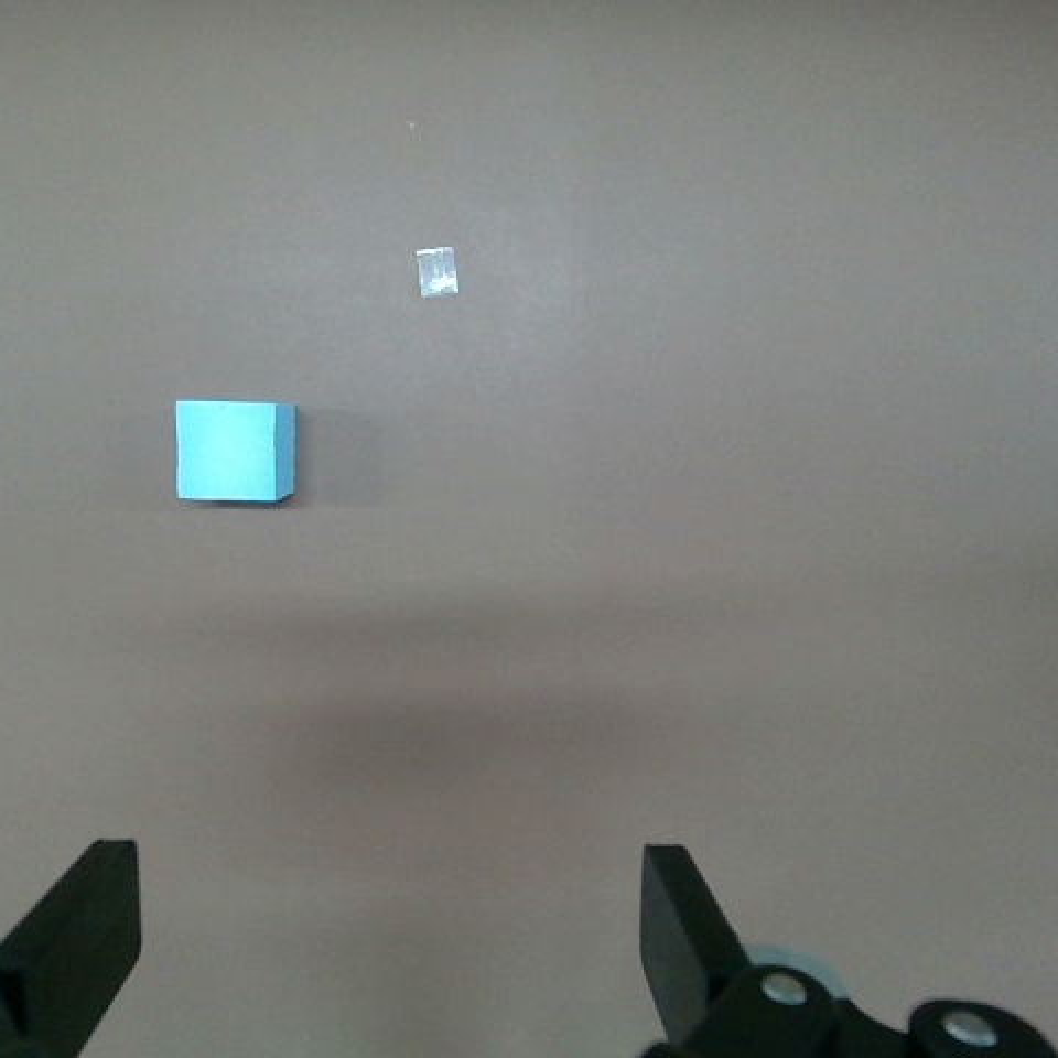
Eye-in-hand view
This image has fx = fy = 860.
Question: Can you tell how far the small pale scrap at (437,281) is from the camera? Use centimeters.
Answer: 56

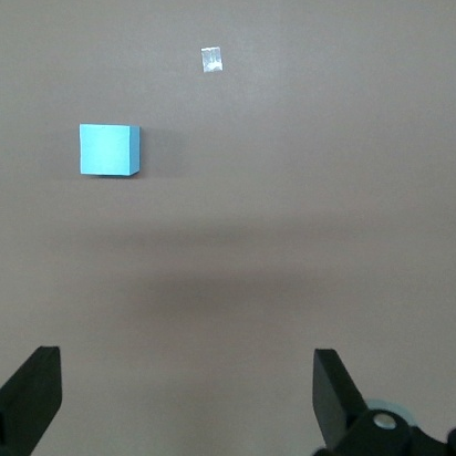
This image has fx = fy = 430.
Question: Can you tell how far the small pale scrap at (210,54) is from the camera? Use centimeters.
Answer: 55

